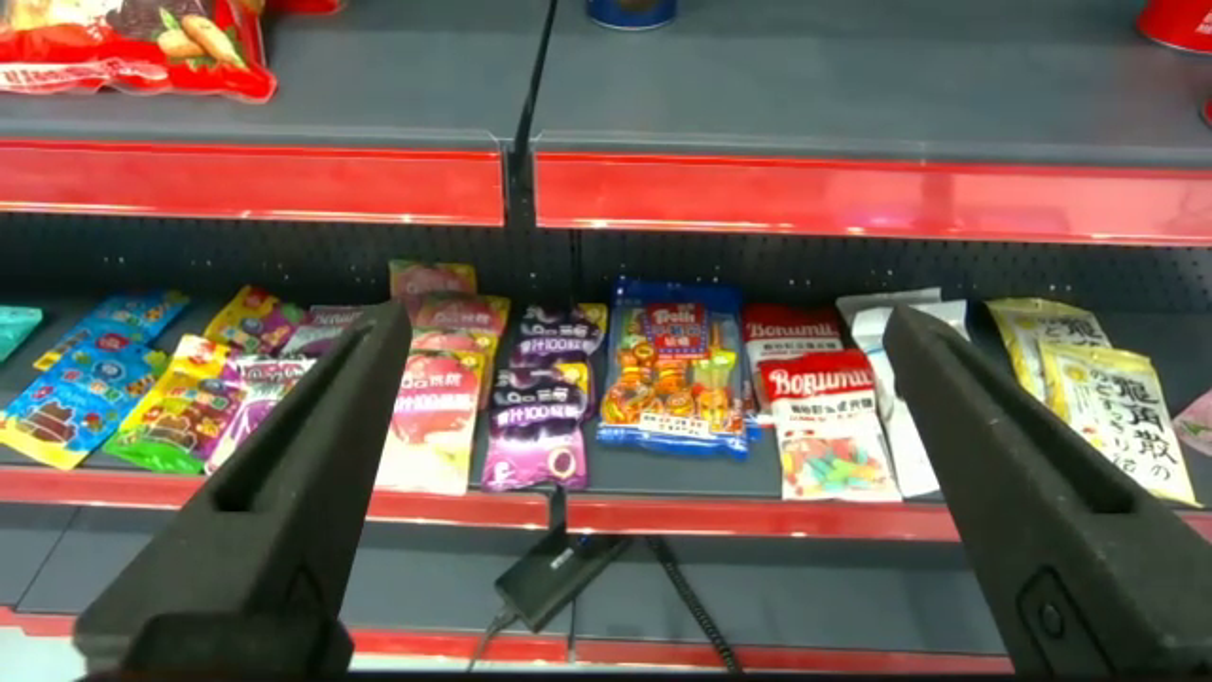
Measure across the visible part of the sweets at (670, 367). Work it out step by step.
Actual size ≈ 15.8 cm
Edges: (609, 363), (747, 373)
Size in pixels = √((747 - 609)² + (373 - 363)²) = 138 px
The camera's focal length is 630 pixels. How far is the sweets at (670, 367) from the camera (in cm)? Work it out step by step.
Distance from the camera = focal length × actual size / size in pixels = 630 × 15.8 / 138 = 72.1 cm
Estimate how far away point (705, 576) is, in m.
0.974
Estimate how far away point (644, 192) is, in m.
0.347
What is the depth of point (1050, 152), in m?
0.334
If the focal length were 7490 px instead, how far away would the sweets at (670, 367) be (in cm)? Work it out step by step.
Distance from the camera = focal length × actual size / size in pixels = 7490 × 15.8 / 138 = 857.6 cm
